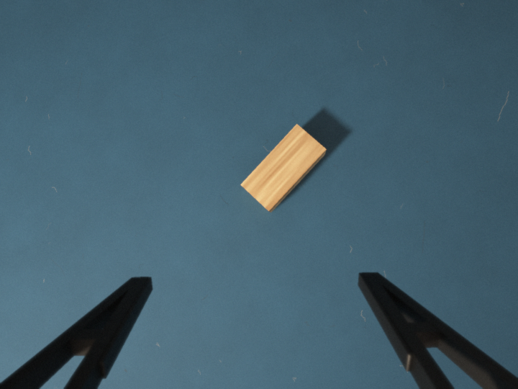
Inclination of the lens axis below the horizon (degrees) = 80°
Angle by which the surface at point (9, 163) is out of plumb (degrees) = 90°
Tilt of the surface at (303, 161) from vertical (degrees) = 90°
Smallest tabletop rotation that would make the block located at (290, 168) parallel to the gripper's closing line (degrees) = 46°
